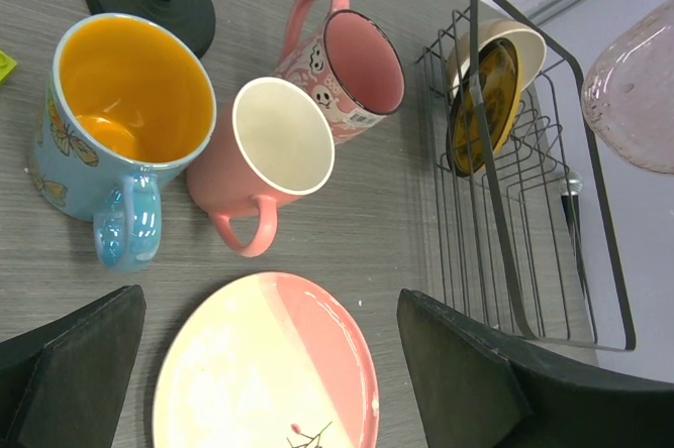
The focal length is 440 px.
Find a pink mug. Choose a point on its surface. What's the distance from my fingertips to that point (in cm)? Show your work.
Where the fingertips would meet: at (267, 297), depth ≈ 14.9 cm
Pink mug: at (249, 184), depth ≈ 27.8 cm
Ahead = object depth - fingertip depth = 27.8 - 14.9 = 12.9 cm
Right of the fingertips ≈ -1.4 cm
Down from the fingertips ≈ -5.6 cm
Total distance = √(ahead² + right² + down²) = √(12.9² + (-1.4)² + (-5.6)²) = 14.1 cm
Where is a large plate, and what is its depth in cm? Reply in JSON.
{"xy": [266, 414], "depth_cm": 34.0}
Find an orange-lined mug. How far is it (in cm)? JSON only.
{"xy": [129, 108], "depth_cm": 30.0}
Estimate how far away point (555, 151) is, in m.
0.794
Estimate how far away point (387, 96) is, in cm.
35.2
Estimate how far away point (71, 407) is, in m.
0.097
